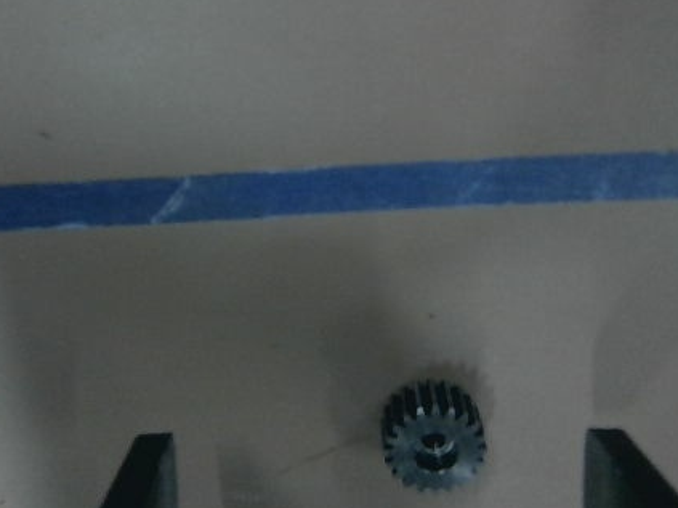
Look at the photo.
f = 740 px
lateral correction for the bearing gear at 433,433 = right
